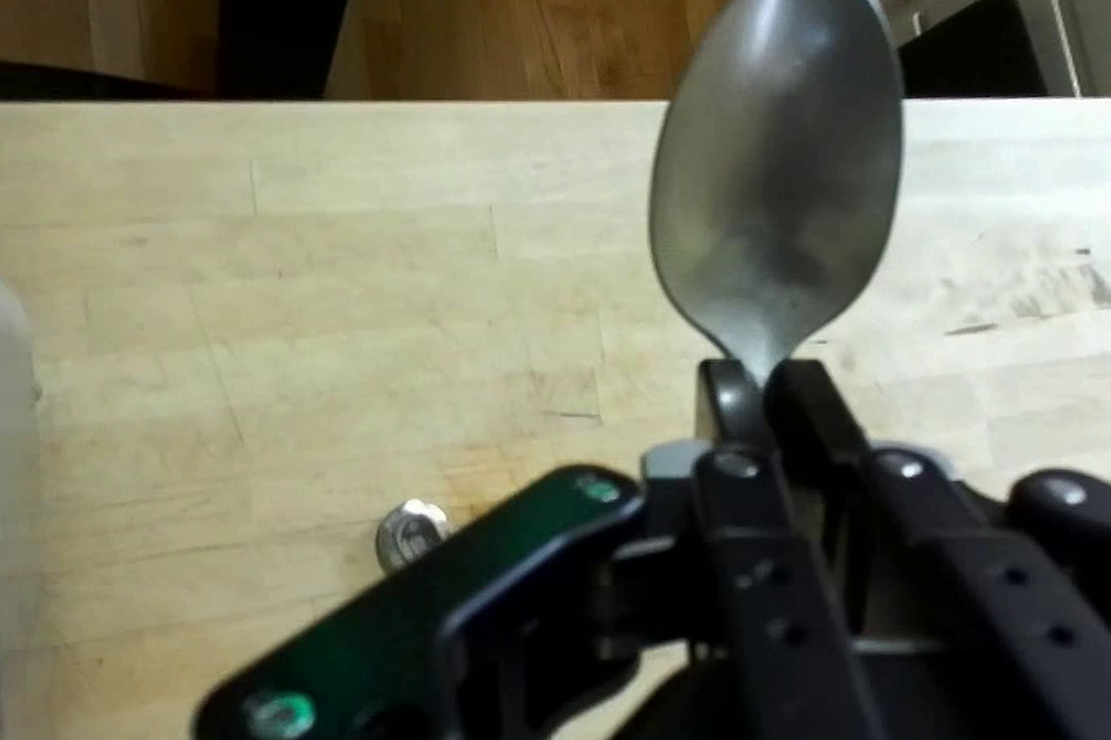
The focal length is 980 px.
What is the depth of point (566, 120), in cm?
41.6
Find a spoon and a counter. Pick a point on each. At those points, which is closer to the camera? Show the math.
Spoon: pixel (777, 147), depth ≈ 17.0 cm
Counter: pixel (280, 371), depth ≈ 35.7 cm
Compare the depths: 17.0 < 35.7
Answer: spoon
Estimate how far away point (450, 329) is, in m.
0.38
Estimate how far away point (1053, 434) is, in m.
0.48
